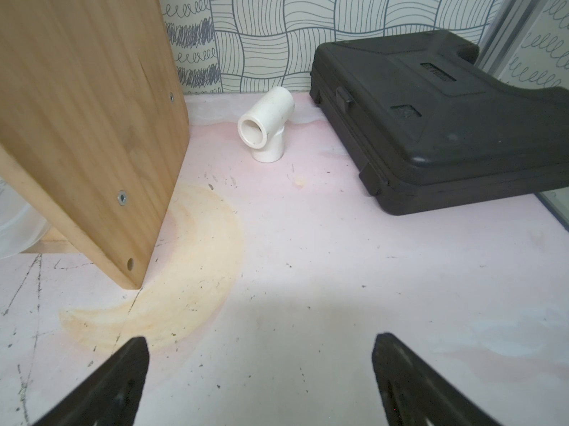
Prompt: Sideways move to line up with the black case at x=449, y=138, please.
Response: Looks like 14.1 cm right.

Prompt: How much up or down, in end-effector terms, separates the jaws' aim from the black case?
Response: Approximately 5.3 cm up.

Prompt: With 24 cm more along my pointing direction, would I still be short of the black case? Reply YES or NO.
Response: NO

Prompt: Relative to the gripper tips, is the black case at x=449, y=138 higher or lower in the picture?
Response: In the picture, the black case at x=449, y=138 appears higher than the gripper tips.

